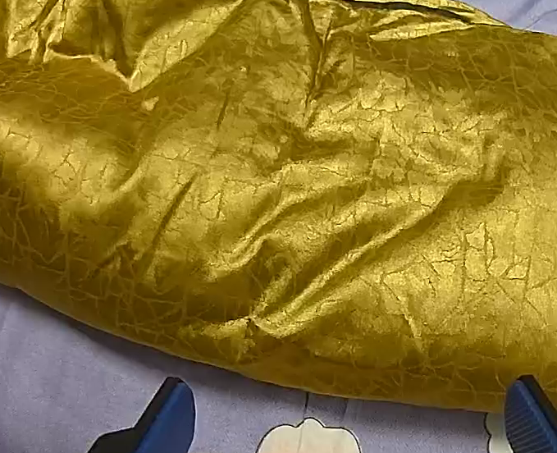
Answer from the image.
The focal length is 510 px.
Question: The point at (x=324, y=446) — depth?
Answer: 280 mm

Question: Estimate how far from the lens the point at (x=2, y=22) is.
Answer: 333 mm

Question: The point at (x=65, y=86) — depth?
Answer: 293 mm

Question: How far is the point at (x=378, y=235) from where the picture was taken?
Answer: 248 mm

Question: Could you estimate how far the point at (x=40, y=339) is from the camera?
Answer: 317 mm

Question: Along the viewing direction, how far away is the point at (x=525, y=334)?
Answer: 212 mm

